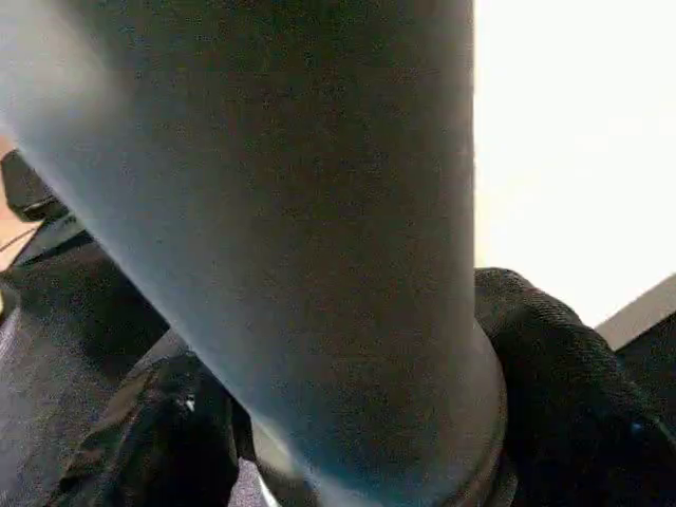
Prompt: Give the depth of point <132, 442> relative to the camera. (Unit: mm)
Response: 64 mm

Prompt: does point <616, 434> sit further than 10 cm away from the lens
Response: no

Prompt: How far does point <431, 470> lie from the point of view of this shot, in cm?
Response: 7.4 cm

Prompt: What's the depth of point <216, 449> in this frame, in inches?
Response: 2.9 in

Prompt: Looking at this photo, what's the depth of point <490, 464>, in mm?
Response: 75 mm

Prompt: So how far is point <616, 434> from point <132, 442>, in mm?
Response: 73 mm

